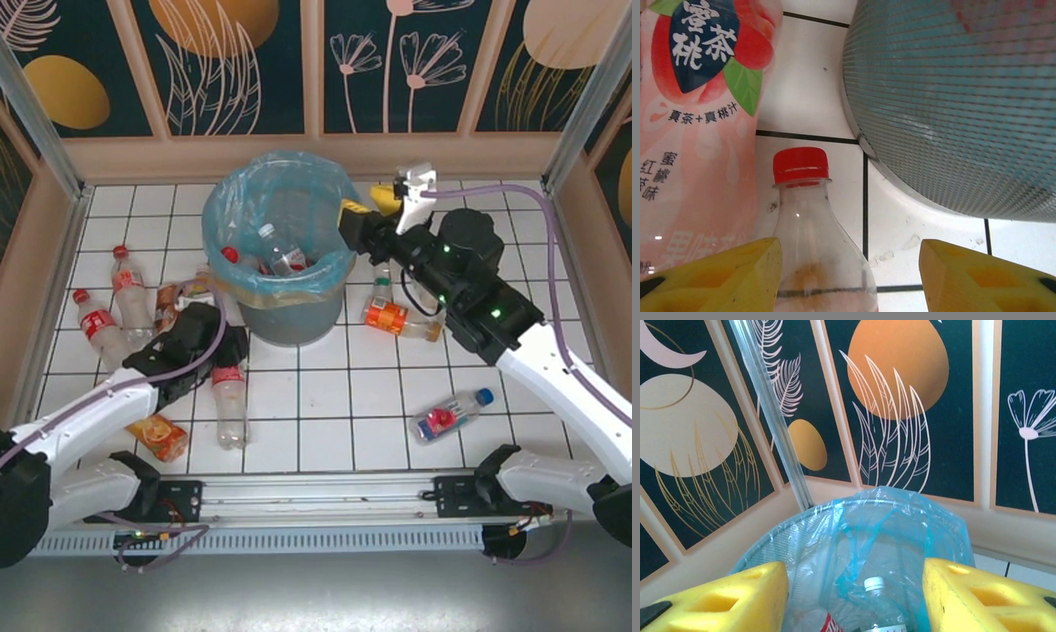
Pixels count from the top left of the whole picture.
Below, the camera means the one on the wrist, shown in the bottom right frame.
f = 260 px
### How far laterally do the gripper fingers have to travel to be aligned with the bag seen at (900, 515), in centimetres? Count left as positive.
-6.6

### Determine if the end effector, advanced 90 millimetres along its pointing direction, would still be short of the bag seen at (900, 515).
yep

